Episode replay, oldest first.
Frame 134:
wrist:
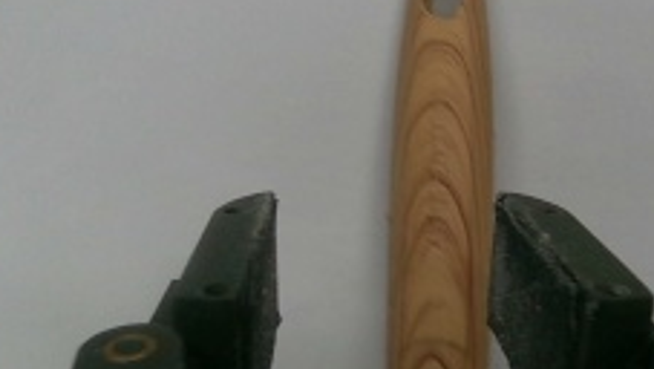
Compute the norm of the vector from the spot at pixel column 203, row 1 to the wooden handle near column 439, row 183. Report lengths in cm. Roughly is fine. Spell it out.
nine centimetres
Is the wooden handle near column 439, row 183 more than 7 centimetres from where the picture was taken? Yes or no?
yes
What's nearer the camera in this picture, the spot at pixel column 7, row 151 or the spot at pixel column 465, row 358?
the spot at pixel column 465, row 358
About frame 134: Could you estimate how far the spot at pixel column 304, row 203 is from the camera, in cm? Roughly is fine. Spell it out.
sixteen centimetres
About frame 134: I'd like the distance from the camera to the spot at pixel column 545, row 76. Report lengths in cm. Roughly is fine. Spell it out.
sixteen centimetres
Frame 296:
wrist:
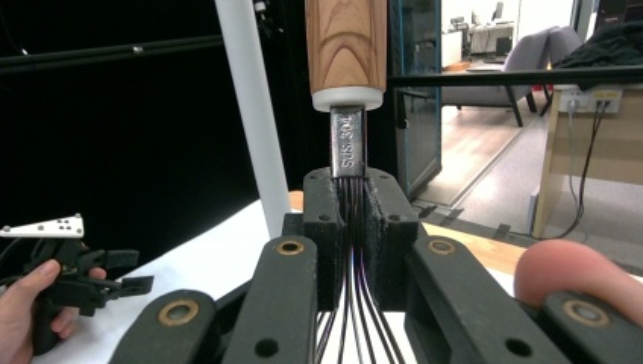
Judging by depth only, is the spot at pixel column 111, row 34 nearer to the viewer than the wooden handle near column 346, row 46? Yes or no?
no
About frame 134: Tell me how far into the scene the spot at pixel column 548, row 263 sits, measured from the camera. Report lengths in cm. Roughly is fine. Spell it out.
eight centimetres
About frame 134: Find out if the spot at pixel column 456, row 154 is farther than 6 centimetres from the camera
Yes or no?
yes
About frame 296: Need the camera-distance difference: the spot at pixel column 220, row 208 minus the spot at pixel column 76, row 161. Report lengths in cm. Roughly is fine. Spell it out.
forty-three centimetres
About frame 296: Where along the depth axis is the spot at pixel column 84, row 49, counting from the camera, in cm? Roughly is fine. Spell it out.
ninety-six centimetres
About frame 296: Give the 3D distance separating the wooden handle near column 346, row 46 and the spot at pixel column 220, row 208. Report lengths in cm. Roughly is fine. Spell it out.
one hundred forty centimetres
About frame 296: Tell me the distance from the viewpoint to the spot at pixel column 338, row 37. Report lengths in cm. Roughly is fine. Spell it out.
nine centimetres
